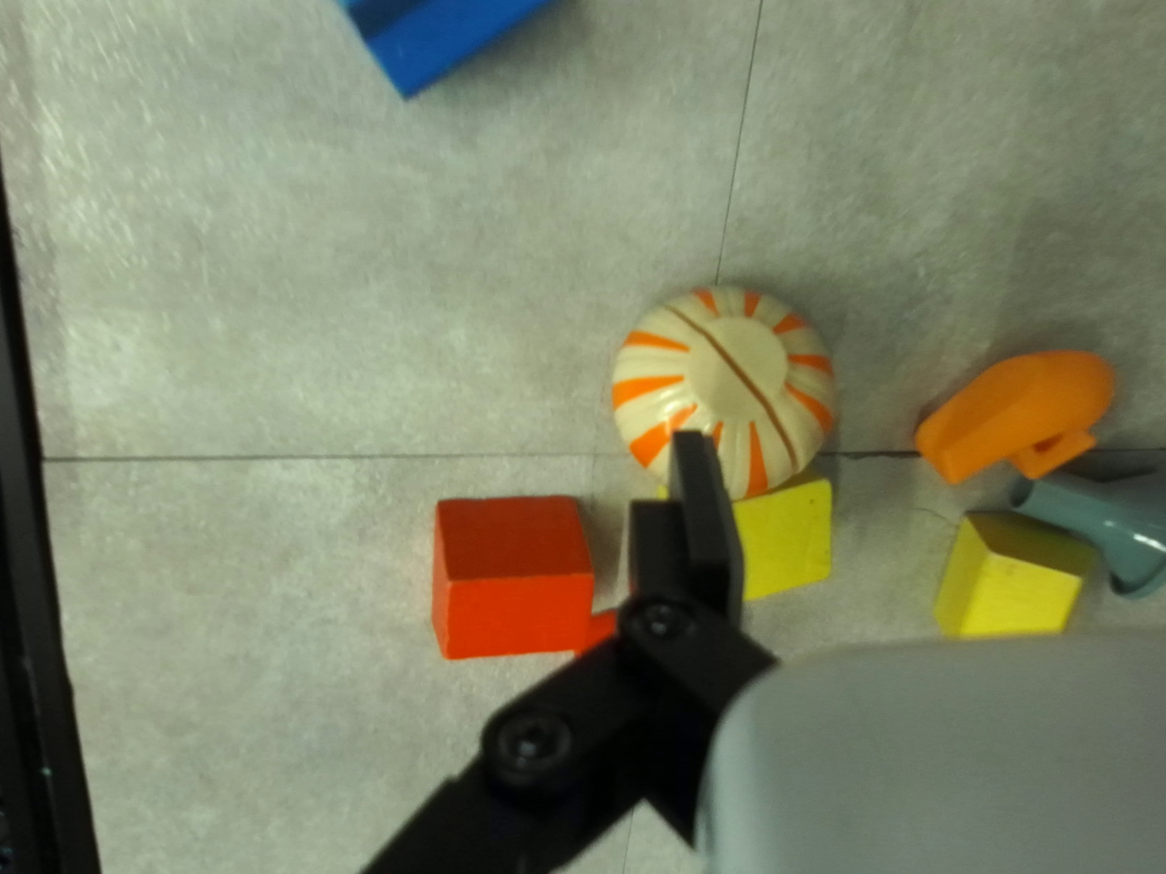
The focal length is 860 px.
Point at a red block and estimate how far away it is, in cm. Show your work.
Position in the image: (514, 579)
Edges: (513, 498), (524, 653)
Apparent span = sqrt((524 - 513)**2 + (653 - 498)**2) = 155 px
Actual span ~ 4.3 cm
Depth = focal length * actual span / apparent span = 860 * 4.3 / 155 = 23.9 cm
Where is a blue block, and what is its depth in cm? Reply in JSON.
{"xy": [441, 37], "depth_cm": 17.1}
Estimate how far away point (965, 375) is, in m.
0.271
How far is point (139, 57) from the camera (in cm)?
18.3
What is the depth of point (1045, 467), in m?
0.270
